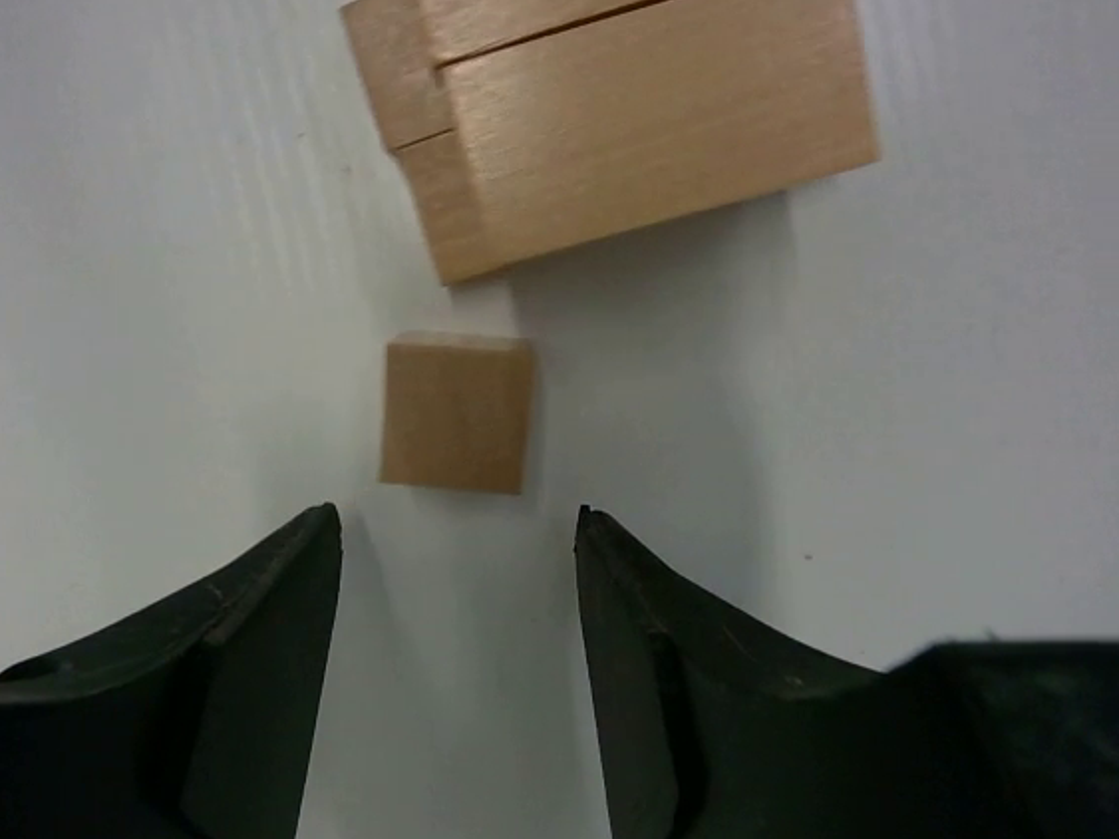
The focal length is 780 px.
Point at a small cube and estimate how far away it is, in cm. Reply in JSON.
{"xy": [460, 416], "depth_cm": 13.0}
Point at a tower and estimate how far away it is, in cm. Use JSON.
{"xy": [642, 106], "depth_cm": 9.6}
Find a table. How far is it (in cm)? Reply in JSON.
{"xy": [86, 255], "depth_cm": 15.0}
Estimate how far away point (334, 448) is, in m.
0.157
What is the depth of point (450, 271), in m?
0.137
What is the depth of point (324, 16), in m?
0.140
